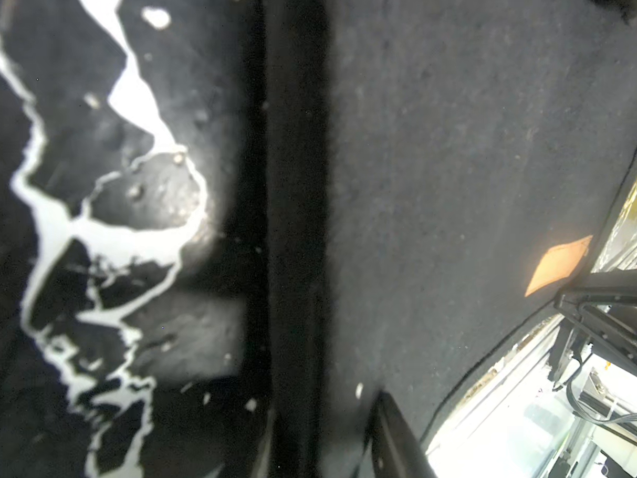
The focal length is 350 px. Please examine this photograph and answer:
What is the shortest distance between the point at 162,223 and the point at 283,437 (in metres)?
0.06

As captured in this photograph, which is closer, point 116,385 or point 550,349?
point 116,385

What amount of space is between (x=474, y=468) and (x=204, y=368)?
1.045 feet

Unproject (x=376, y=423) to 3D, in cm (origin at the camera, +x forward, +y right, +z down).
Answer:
(9.0, 1.5, 4.2)

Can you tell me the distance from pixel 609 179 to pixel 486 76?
8.26 inches

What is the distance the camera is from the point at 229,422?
9.1 cm

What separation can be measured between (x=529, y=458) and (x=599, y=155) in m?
0.52

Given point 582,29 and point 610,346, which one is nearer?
point 582,29

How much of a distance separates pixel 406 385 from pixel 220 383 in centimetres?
7.4

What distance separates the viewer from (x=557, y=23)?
87mm

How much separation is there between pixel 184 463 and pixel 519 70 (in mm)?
119

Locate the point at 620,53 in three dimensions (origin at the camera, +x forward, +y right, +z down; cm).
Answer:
(13.0, 11.8, -6.8)

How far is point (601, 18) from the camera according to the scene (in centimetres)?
10.2

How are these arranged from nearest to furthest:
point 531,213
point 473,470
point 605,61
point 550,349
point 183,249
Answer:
point 183,249 < point 605,61 < point 531,213 < point 473,470 < point 550,349

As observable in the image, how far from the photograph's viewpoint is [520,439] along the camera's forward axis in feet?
1.39

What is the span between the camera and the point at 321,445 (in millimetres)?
83

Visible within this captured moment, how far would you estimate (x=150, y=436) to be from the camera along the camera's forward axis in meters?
0.08

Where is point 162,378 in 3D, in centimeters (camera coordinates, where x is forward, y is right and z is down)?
(7.3, -3.1, 2.6)

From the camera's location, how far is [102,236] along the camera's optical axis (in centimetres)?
5.6

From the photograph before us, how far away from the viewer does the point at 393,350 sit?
11.0 cm

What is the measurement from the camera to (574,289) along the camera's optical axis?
0.25 metres

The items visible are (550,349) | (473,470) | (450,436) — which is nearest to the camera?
(450,436)
